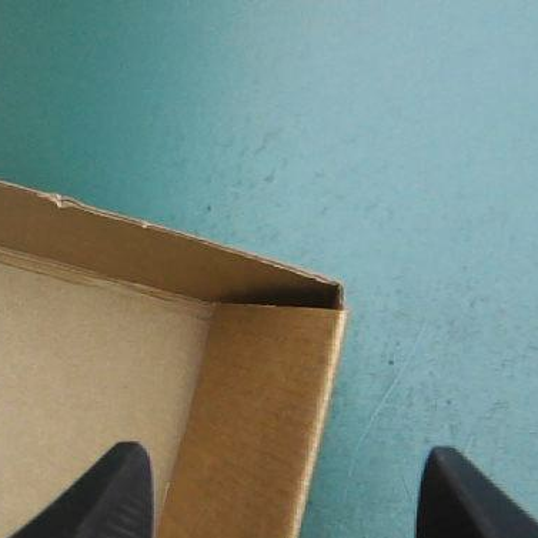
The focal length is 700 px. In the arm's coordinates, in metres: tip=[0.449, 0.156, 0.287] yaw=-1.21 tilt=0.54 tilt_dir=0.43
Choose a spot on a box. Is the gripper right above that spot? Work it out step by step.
Box: at (16, 328)
Where the gripper would land: (290, 470)
Offset right in the picture: about -0.128 m
Offset up in the picture: about 0.056 m
Picture right, in the arm's axes = (cos(yaw), sin(yaw)) = (cos(-1.21), sin(-1.21)) = (0.353, -0.936)
Picture up, in the arm's axes = (-sin(yaw), cos(yaw)) = (0.936, 0.353)
Move = offset right * picture right + offset up * picture up = -0.128 * (0.353, -0.936) + 0.056 * (0.936, 0.353) = (0.007, 0.140) m
Goal = tip + move = (0.449, 0.156) + (0.007, 0.140) = (0.456, 0.296) m
Length of the move = sqrt(0.007^2 + 0.140^2) = 0.140 m
Lined up (within 0.02 m)? 0.140 >= 0.02, so no
